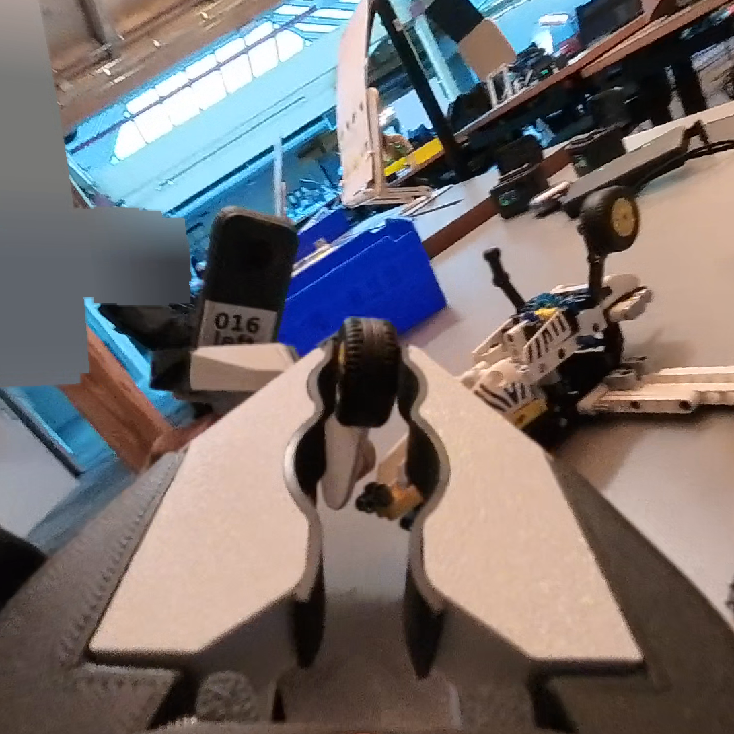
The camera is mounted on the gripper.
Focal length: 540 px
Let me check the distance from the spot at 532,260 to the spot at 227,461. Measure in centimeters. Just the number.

55.9

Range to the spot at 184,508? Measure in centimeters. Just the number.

8.2

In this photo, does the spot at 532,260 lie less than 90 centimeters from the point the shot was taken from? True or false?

True

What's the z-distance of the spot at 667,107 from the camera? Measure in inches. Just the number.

99.0

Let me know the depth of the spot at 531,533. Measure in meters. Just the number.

0.078

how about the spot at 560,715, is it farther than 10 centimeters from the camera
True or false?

False

